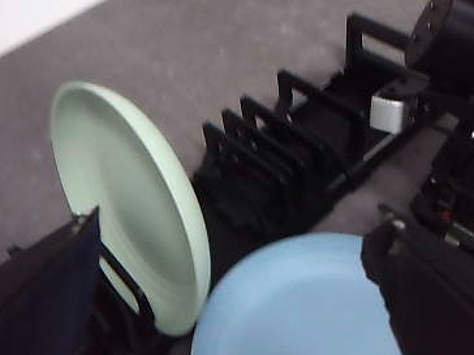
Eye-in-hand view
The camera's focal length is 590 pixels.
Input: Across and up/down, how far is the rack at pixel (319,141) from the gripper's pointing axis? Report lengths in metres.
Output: The in-plane displacement from the gripper axis to the rack at pixel (319,141) amounts to 0.07 metres to the right and 0.13 metres down.
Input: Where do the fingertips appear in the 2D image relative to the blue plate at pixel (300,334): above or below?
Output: The fingertips appear above the blue plate at pixel (300,334) in the 2D image.
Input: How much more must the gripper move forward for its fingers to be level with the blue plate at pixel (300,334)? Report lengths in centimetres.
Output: Around 26 centimetres forward.
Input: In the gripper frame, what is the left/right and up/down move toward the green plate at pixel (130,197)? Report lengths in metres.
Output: Move 0.09 metres to the left and 0.16 metres down.
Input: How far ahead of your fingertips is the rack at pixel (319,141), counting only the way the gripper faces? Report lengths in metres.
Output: It's 0.34 metres.
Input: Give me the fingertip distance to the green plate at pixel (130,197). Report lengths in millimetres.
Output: 357 millimetres from the fingertips.
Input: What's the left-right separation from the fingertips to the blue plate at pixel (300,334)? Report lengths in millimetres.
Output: Looks like 48 millimetres to the right.
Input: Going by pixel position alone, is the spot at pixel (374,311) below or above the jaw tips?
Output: In the shot, the spot at pixel (374,311) is below the jaw tips.
